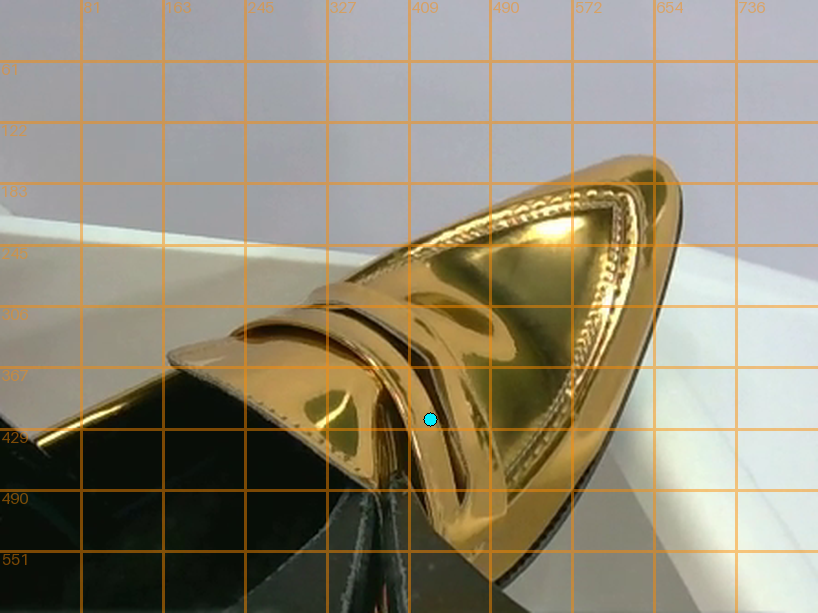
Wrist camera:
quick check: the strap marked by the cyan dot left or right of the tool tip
Right!
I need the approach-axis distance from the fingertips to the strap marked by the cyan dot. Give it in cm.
0.7 centimetres from the fingertips.
